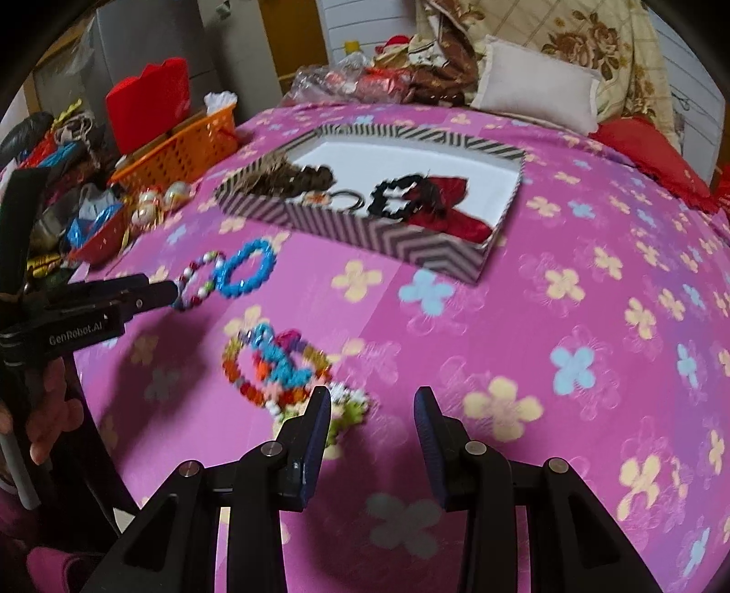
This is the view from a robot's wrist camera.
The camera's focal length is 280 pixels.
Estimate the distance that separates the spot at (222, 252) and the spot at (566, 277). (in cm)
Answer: About 32.4 cm.
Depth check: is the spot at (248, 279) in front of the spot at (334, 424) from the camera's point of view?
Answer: no
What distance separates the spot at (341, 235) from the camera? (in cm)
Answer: Approximately 22.9 cm.
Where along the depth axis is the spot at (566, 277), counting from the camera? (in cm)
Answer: The depth is 18.6 cm.
